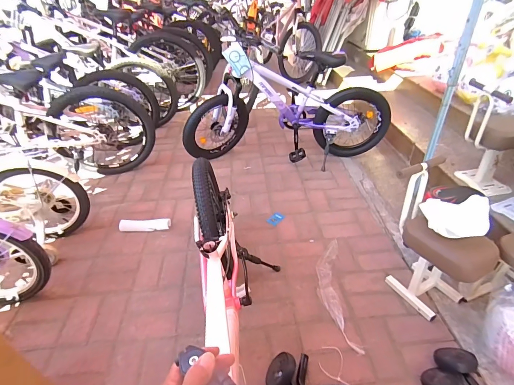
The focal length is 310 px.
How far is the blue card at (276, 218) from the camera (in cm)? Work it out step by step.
Edges: (270, 224), (281, 213)
True size ≈ 7.6 cm
Size in pixels = √((281 - 270)² + (224 - 213)²) = 16 px
Depth = focal length × true size / size in pixels = 310 × 7.6 / 16 = 147.2 cm
